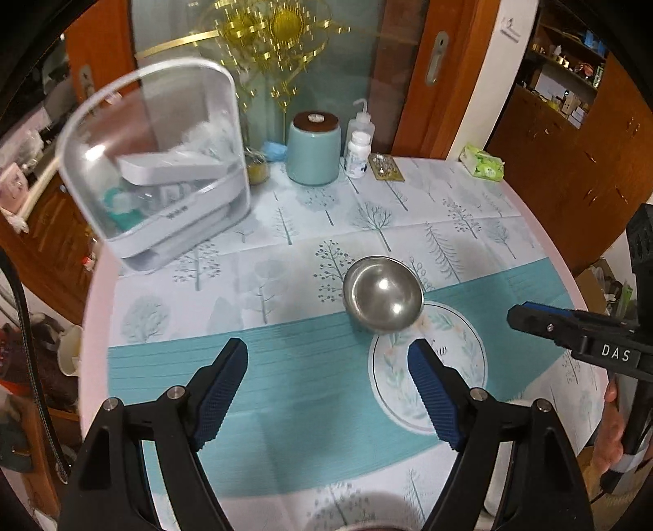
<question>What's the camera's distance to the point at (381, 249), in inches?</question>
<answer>About 16.6 inches from the camera.</answer>
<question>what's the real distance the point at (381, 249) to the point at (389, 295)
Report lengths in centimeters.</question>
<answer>Just about 10.9 centimeters.</answer>
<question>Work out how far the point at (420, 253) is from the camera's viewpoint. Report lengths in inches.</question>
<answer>It's 16.8 inches away.</answer>
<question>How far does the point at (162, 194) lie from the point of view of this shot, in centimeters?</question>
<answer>The camera is 26.8 centimeters from the point at (162, 194).</answer>
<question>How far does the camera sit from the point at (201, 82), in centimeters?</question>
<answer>About 22.9 centimeters from the camera.</answer>
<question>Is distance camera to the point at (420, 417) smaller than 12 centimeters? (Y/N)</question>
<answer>N</answer>
